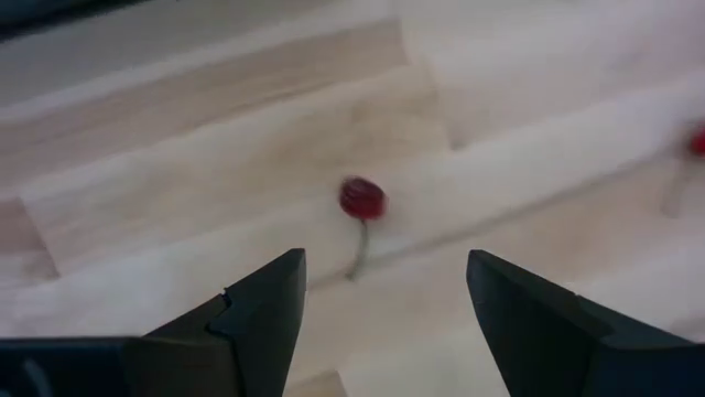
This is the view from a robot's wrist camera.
Find the real distance, not the image one, between the berry at [361, 199] and the spot at pixel [54, 235]. Roughly is fine. Use a full sentence.
distance from the berry at [361, 199] to the spot at pixel [54, 235] is roughly 136 mm
So which is further, the spot at pixel [638, 162] or the berry at [361, 199]? Use a full sentence.
In terms of distance to the camera, between the spot at pixel [638, 162] and the berry at [361, 199] the larger belongs to the spot at pixel [638, 162].
The spot at pixel [127, 270] vs the spot at pixel [650, 211]: is the first one farther from the camera? (Y/N)
N
Is the spot at pixel [682, 34] farther from the camera than the spot at pixel [546, 341]? (Y/N)
Y
Depth estimate for the spot at pixel [7, 114], please. Roughly is fine. Use a full sentence.
The camera is separated from the spot at pixel [7, 114] by 145 mm.
